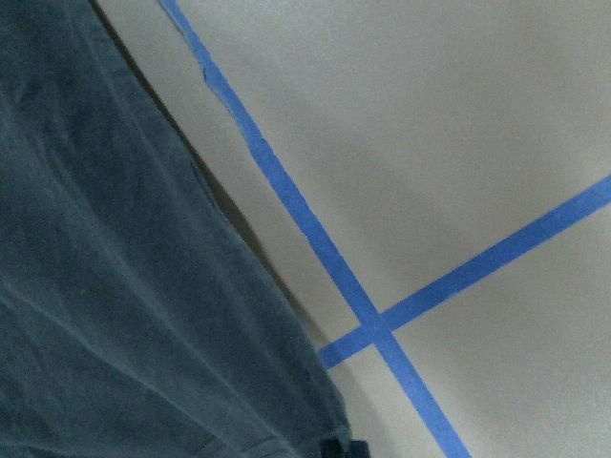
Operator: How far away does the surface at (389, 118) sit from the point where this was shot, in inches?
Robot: 7.8 in.
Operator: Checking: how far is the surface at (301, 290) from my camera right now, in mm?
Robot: The depth is 211 mm.
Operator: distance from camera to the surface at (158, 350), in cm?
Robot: 21.4 cm or so.
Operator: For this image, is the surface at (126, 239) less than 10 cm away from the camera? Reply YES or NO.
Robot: NO
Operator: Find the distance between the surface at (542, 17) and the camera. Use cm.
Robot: Roughly 18.6 cm from the viewpoint.
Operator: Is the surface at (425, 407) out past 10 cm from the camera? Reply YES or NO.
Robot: YES
